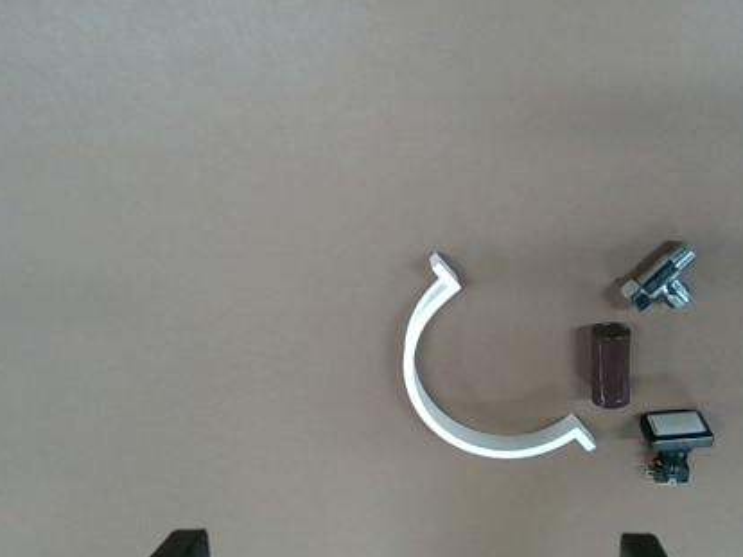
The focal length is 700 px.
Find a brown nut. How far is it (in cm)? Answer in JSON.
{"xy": [609, 365], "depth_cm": 53.0}
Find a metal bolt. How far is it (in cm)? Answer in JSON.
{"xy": [664, 279], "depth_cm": 51.1}
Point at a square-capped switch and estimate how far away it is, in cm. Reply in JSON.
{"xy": [675, 439], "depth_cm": 54.6}
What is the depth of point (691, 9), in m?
0.466
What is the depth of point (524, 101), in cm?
48.3
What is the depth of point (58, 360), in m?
0.537
